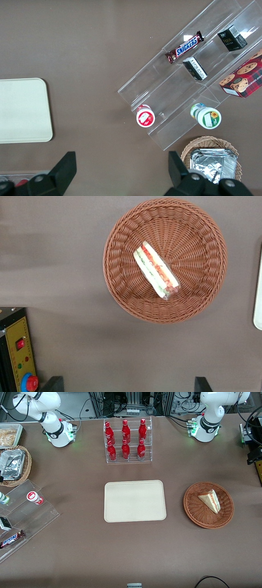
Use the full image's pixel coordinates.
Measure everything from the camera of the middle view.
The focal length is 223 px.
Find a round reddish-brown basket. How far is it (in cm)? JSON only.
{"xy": [203, 238], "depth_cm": 54.0}
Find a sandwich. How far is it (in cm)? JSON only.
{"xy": [157, 270], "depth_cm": 48.9}
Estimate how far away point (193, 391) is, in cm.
69.6
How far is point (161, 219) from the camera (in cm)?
53.5
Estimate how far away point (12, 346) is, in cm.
55.0
